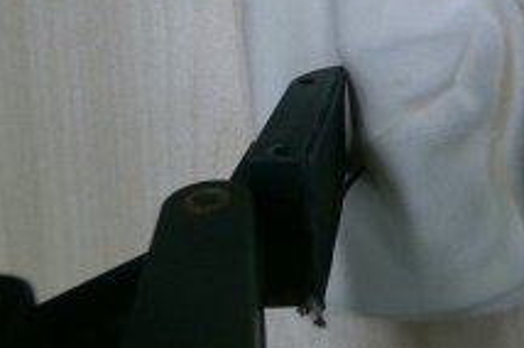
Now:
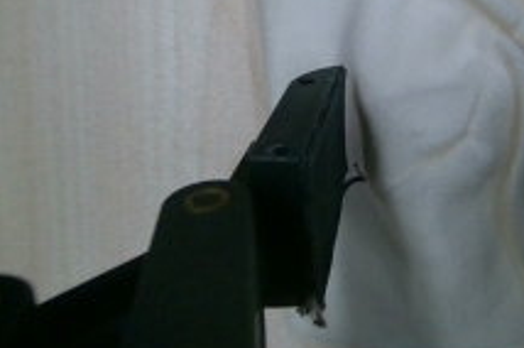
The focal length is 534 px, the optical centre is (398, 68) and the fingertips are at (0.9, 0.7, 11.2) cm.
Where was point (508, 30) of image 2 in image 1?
out of view
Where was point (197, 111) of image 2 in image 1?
[188, 79]
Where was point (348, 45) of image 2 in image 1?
out of view
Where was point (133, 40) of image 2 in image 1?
[124, 10]
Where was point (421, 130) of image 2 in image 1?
[405, 78]
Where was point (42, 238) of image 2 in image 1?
[48, 233]
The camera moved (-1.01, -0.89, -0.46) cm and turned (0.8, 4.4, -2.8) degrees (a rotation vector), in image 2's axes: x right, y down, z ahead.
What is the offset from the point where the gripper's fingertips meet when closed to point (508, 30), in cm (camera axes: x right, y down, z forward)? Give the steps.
Match in image 1: out of view, so can't triangulate
Depth ≈ 10.7 cm
Right of the camera = (x - centre x) · depth / focal length = (508 - 398) · 10.7 / 534 = 2.2 cm
Down from the camera = (y - centre y) · depth / focal length = (30 - 68) · 10.7 / 534 = -0.8 cm
From the fingertips = (right, down, depth) - fingertips = (2.2, -0.8, 10.7) - (0.9, 0.7, 11.2) = (1.3, -1.5, -0.5) cm
If I closed now, would that point be between the fingertips? maybe
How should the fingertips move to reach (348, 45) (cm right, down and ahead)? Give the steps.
Match in image 1: out of view, so can't triangulate
Depth ≈ 11.0 cm
Right of the camera = (x - centre x) · depth / focal length = (348 - 398) · 11.0 / 534 = -1.0 cm
Down from the camera = (y - centre y) · depth / focal length = (45 - 68) · 11.0 / 534 = -0.5 cm
From the fingertips = (right, down, depth) - fingertips = (-1.0, -0.5, 11.0) - (0.9, 0.7, 11.2) = (-1.9, -1.2, -0.2) cm
If I closed now, would that point be between the fingertips? maybe
